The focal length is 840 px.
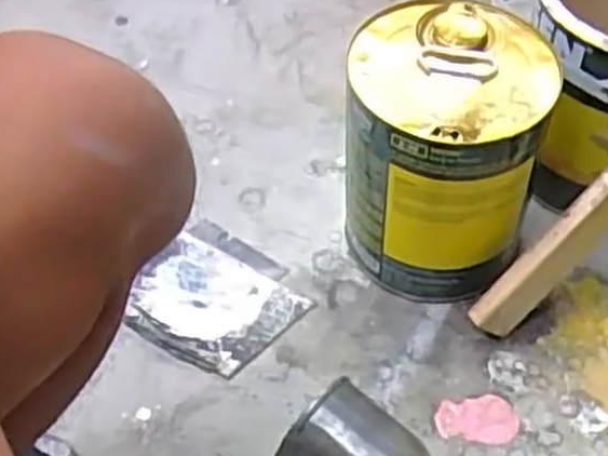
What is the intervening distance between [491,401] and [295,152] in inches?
13.26

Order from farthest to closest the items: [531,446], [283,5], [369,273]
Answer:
[283,5] > [369,273] > [531,446]

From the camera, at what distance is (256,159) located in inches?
34.47

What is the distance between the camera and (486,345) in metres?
0.715

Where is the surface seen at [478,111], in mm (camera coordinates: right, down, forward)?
(130, -86, 607)

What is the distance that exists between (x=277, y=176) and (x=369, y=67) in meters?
0.251

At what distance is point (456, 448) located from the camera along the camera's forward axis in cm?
65.9

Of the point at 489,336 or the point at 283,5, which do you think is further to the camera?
the point at 283,5

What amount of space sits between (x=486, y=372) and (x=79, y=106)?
449 millimetres

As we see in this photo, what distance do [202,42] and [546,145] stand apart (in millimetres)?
421

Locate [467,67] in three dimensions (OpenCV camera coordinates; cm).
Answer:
(12.7, -12.4, 63.6)

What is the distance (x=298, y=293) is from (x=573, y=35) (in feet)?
1.073

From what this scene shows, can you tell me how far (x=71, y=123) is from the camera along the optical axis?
0.362 m

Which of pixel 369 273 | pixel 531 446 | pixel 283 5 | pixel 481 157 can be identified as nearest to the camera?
pixel 481 157

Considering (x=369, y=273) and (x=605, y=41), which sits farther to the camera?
(x=369, y=273)

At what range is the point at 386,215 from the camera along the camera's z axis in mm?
675

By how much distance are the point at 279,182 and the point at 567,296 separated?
1.002 feet

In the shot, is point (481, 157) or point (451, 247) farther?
point (451, 247)

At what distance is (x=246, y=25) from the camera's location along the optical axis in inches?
39.14

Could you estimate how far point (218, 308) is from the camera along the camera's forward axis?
750 millimetres

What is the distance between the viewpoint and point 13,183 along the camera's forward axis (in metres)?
0.352

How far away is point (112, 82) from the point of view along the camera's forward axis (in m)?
0.382

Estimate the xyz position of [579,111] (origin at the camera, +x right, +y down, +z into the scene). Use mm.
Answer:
(238, -101, 696)
